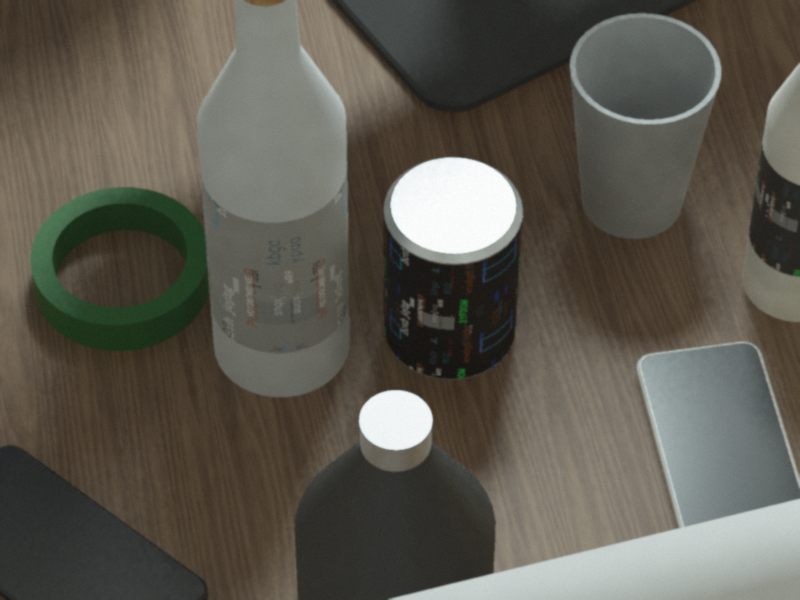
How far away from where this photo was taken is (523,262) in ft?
5.406

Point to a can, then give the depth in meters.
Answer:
(451, 267), 1.513 meters

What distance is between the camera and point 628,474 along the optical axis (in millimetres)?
1556

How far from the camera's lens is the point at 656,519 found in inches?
60.55

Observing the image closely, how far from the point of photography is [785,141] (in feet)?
4.982

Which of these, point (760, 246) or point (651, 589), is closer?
point (651, 589)

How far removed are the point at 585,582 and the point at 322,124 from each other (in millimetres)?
505

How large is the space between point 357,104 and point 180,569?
1.143ft

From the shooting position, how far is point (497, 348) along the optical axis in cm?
158.5

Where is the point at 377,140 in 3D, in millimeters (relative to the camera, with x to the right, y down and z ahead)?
(-13, -95, 1705)

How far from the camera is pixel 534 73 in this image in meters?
1.729

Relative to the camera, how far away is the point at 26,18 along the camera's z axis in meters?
1.766

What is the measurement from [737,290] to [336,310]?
241 millimetres

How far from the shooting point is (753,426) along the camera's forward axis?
5.139 ft

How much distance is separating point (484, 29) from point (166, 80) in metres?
0.195

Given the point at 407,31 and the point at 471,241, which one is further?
the point at 407,31

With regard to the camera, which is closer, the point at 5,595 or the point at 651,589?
the point at 651,589

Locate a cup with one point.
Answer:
(643,85)

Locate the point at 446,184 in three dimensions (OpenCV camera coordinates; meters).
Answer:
(0.025, -0.062, 1.539)
